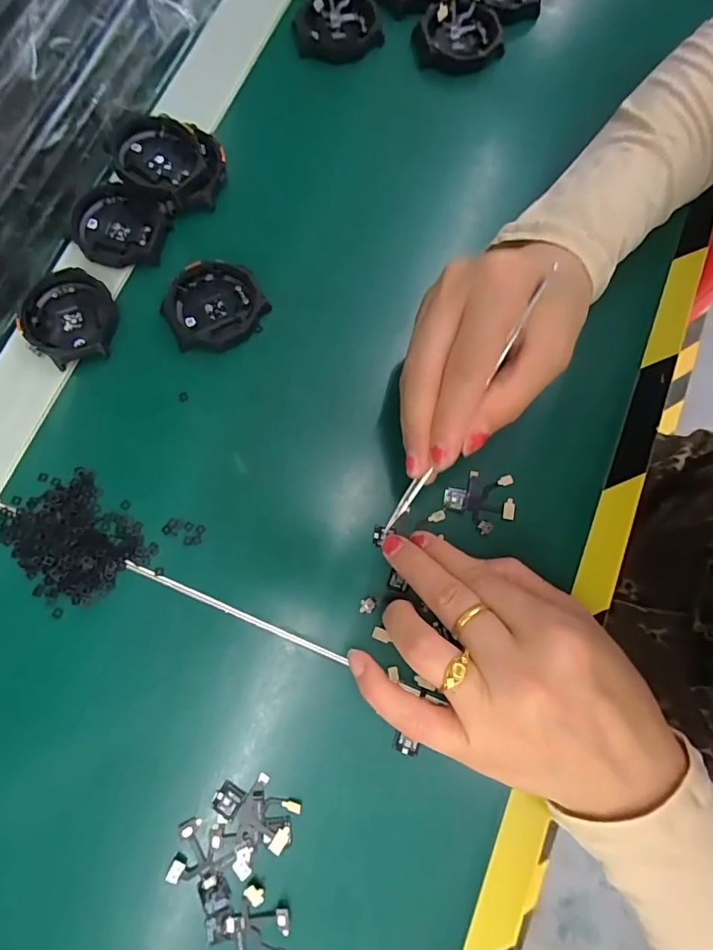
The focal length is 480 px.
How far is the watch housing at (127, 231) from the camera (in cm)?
27.0
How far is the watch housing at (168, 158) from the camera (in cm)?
27.1
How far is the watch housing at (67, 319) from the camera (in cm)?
25.7
